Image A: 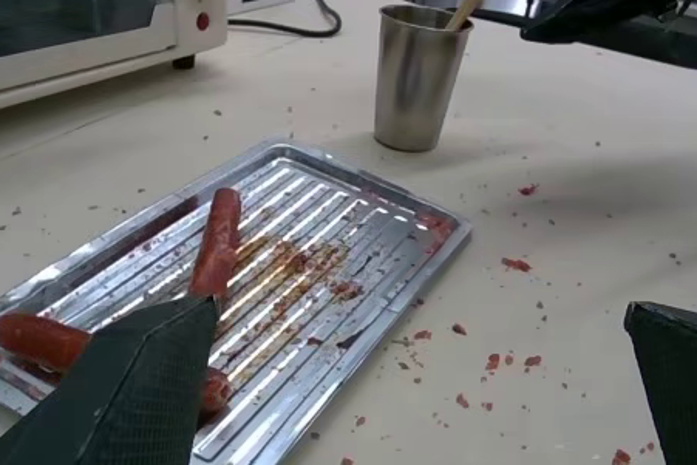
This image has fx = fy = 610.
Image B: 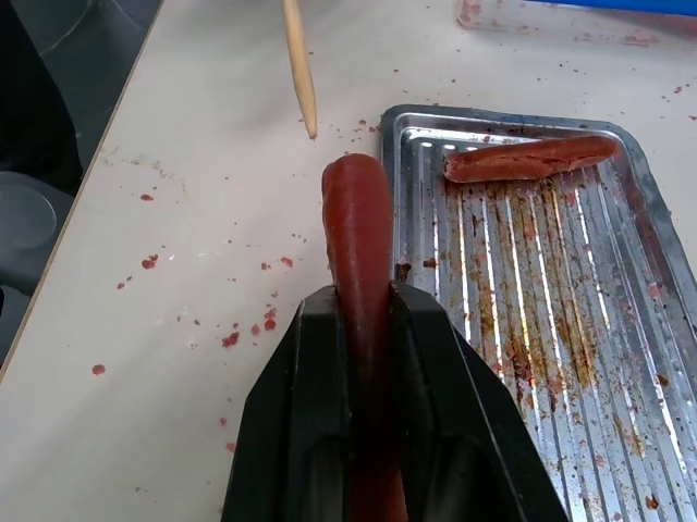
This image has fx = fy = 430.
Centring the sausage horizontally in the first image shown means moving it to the right.
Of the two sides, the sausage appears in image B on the right.
